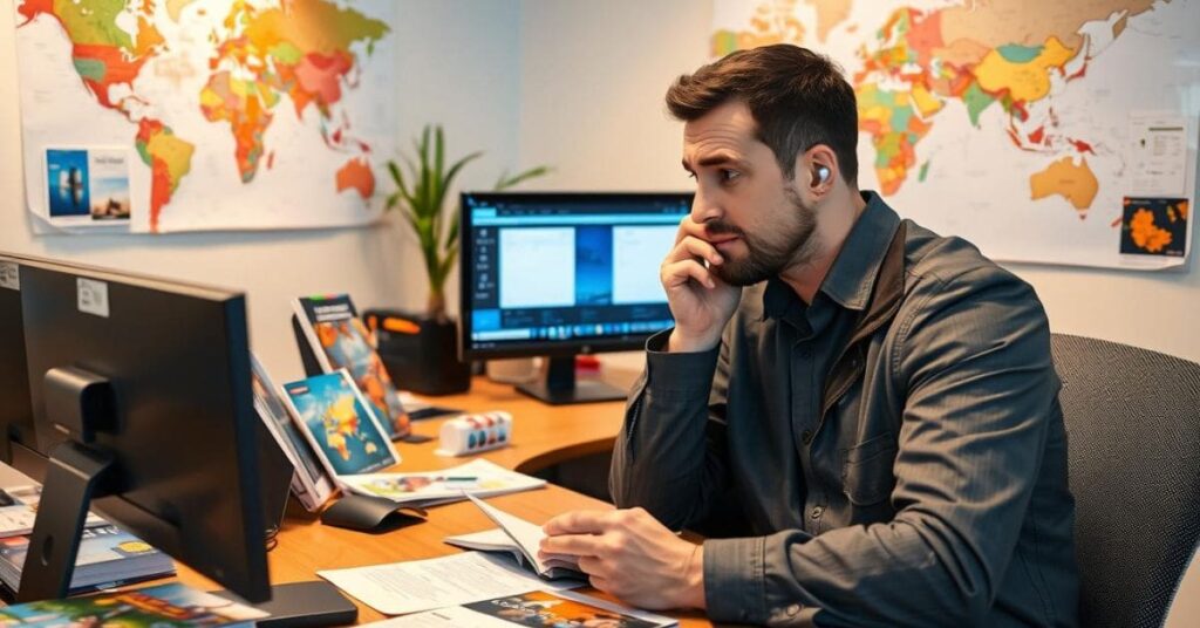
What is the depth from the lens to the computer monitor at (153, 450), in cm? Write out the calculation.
Opposite edges: (232, 290), (232, 593)
Physical size across the line of sight ≈ 30.6 cm
Apparent size = 593 − 290 = 303 px
Focal length ≈ 1160 px
Depth = focal length × physical size ÷ apparent size = 1160 × 30.6 ÷ 303 = 117.1 cm
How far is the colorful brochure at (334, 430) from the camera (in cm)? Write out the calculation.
Opposite edges: (311, 376), (371, 473)
Physical size across the line of sight ≈ 20.1 cm
Apparent size = √((371 − 311)² + (473 − 376)²) = 114 px
Depth = focal length × physical size ÷ apparent size = 1160 × 20.1 ÷ 114 = 204.5 cm
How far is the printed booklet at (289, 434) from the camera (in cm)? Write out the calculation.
Opposite edges: (250, 354), (326, 504)
Physical size across the line of sight ≈ 27.1 cm
Apparent size = √((326 − 250)² + (504 − 354)²) = 168 px
Depth = focal length × physical size ÷ apparent size = 1160 × 27.1 ÷ 168 = 187.1 cm
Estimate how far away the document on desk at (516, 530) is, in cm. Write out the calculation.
Opposite edges: (465, 493), (580, 576)
Physical size across the line of sight ≈ 19.2 cm
Apparent size = √((580 − 465)² + (576 − 493)²) = 142 px
Depth = focal length × physical size ÷ apparent size = 1160 × 19.2 ÷ 142 = 156.8 cm
